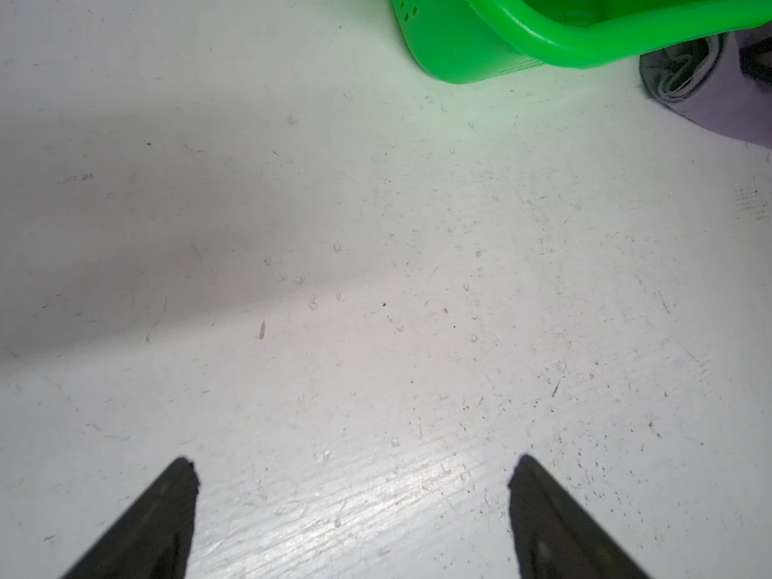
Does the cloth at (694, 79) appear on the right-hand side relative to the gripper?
Yes.

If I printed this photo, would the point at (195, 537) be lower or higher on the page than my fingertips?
Lower.

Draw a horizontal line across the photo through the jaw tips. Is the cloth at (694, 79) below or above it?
Above.

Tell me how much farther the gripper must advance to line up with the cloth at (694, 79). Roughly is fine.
0.27 m.

